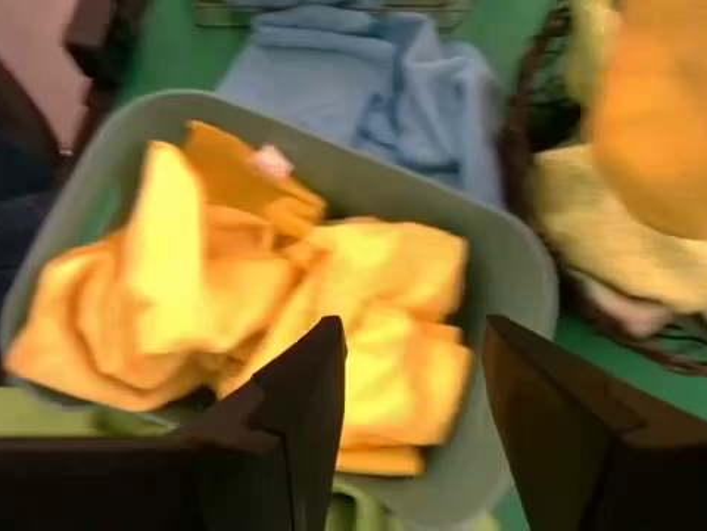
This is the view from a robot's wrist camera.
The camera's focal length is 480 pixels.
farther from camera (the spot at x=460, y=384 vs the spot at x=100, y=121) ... The spot at x=100, y=121
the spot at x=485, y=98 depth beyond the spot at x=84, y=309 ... 10.9cm
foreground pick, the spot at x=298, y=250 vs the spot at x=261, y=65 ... The spot at x=298, y=250
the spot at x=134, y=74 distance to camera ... 39.5cm
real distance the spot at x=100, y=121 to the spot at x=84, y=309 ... 20.5cm
